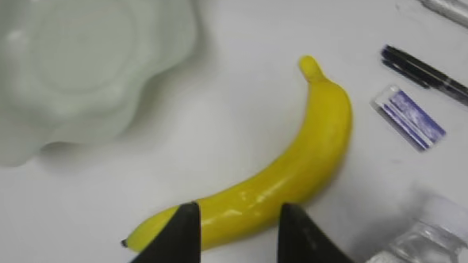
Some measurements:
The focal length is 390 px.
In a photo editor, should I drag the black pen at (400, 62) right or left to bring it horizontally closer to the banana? Left
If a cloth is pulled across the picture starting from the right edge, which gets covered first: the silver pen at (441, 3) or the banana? The silver pen
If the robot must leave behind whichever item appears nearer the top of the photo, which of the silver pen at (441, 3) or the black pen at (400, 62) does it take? The black pen
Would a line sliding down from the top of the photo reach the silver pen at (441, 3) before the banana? Yes
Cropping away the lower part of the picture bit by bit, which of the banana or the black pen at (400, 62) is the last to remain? The black pen
